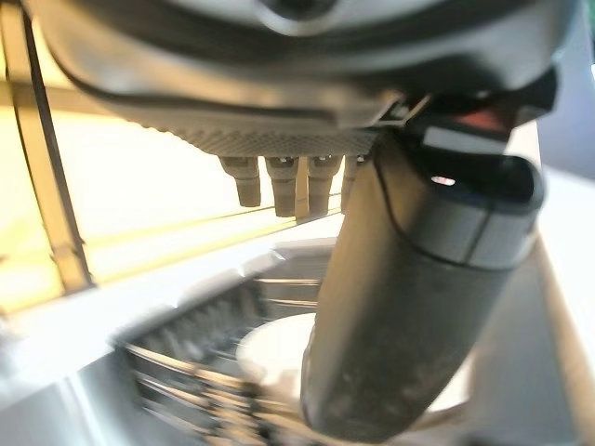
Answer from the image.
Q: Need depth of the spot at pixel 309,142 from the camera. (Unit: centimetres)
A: approximately 6.9 centimetres
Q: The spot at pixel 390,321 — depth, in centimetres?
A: approximately 6.4 centimetres
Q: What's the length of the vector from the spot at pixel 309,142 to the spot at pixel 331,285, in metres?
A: approximately 0.038 metres
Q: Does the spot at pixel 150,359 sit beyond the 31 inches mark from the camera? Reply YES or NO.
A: NO
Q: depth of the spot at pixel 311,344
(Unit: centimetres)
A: approximately 9.5 centimetres
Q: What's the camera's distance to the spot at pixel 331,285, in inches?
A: approximately 3.0 inches
